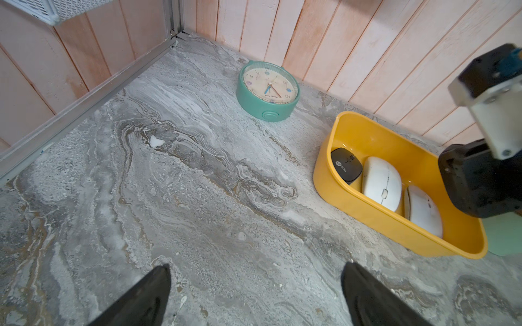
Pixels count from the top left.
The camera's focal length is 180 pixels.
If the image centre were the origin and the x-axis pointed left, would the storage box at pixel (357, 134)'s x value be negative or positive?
negative
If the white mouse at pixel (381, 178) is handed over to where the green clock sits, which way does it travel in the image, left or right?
left
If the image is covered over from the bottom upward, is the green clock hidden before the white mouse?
no
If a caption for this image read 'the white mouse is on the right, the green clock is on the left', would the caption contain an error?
no
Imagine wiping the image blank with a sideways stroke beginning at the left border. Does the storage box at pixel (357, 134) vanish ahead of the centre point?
no
